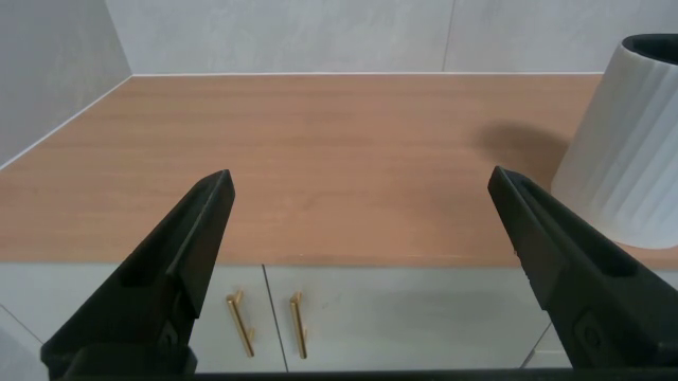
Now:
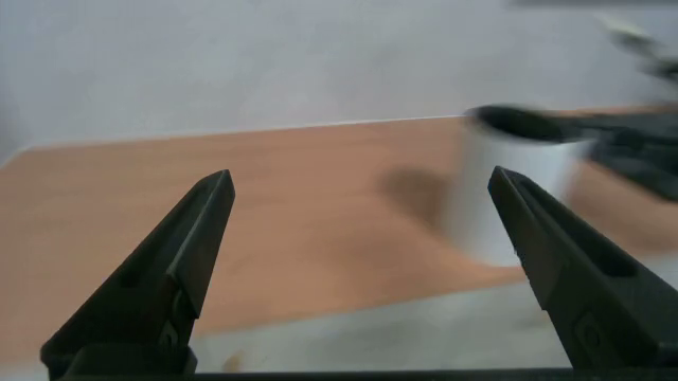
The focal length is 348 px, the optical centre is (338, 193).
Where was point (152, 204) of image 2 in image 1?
[233, 137]
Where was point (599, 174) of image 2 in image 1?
out of view
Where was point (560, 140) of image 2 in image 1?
out of view
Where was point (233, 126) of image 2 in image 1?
[319, 70]
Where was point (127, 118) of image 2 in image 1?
[219, 55]
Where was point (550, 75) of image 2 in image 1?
out of view
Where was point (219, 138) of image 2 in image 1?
[304, 81]
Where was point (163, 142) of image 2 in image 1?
[250, 82]
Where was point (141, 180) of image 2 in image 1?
[226, 114]
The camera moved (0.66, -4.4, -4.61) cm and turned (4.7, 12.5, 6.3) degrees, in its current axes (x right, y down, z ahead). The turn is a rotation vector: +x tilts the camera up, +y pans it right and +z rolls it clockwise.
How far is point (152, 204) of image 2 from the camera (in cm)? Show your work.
Match in image 1: (233, 137)
Lens distortion: small
With the camera's turn undone = (233, 137) rotated by (-4.7, -12.5, -6.3) degrees = (140, 179)
Parallax in y = 179 - 204 = -25 px
Pixels from centre = 179 - 193 = -14 px
Depth = (focal length * move down - pixels from centre * move ahead) / parallax = (348 * (-4.4) - (-14) * (-4.61)) / (-25) = (-1531.2 - 64.54) / (-25) = -1595.74 / (-25) = 63.8 cm
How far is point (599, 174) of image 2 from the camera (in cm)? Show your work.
Match in image 1: out of view, so can't triangulate
Depth: about 75.1 cm
